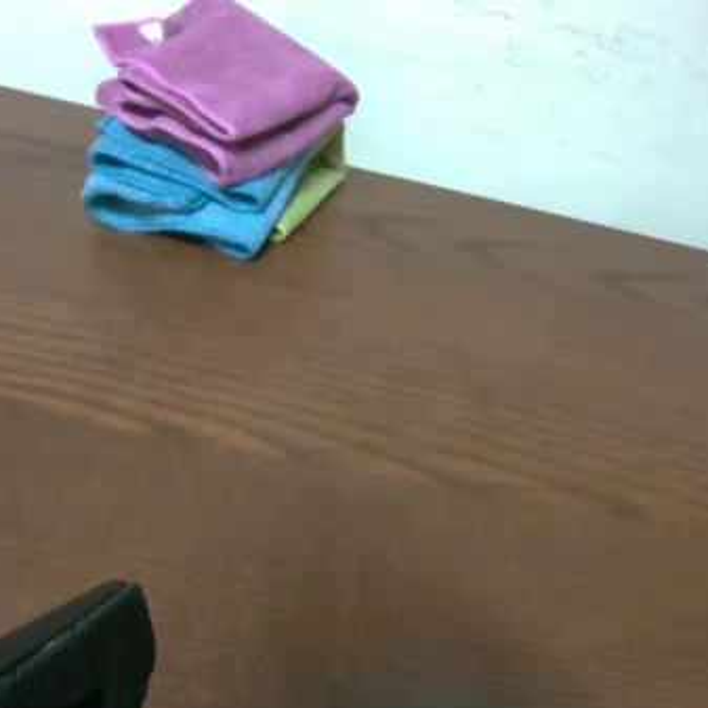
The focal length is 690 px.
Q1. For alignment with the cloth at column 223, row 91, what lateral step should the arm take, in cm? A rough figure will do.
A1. Lining my fingers up with the cloth at column 223, row 91 takes a sideways move of 14 cm to the left.

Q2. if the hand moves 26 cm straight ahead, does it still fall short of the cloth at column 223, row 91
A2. Yes.

